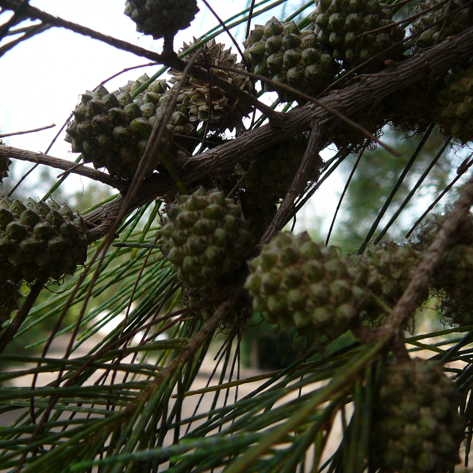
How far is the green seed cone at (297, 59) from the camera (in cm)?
10.3
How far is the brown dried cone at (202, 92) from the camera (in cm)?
11.0
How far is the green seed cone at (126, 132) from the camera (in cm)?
8.9
